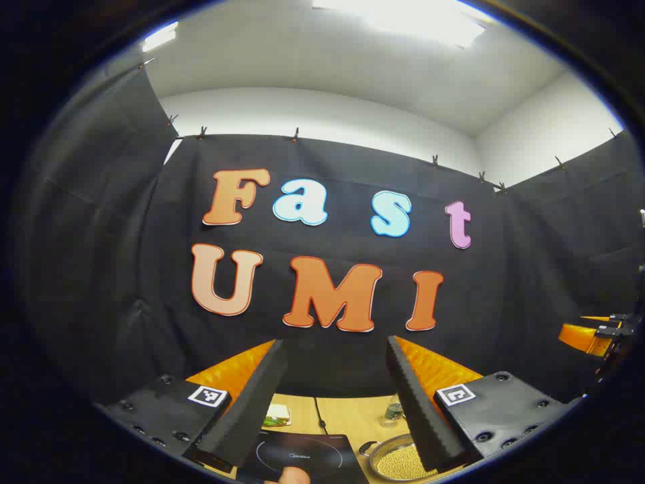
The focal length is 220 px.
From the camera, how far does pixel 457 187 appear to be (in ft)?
3.151

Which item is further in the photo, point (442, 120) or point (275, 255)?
point (442, 120)

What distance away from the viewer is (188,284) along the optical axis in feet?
2.475

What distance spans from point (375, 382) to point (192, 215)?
113.9cm

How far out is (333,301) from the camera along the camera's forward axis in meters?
0.765

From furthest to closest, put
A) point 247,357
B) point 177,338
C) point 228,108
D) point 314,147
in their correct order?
point 228,108
point 314,147
point 177,338
point 247,357

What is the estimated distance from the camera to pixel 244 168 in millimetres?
935

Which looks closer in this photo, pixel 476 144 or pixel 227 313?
pixel 227 313

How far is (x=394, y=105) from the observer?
2.203 m

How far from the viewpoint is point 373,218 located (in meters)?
0.857

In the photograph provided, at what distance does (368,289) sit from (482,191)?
95.6 centimetres

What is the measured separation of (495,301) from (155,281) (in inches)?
58.42

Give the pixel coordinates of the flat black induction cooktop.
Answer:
(304, 456)

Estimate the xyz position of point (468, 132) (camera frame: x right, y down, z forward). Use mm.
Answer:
(2037, -1767, 2125)

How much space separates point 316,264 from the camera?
0.791 meters

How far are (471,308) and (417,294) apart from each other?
0.931ft

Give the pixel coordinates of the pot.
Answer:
(395, 459)

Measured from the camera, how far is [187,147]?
0.956m

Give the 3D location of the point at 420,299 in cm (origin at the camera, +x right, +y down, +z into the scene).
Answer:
(37.9, 25.3, 74.7)
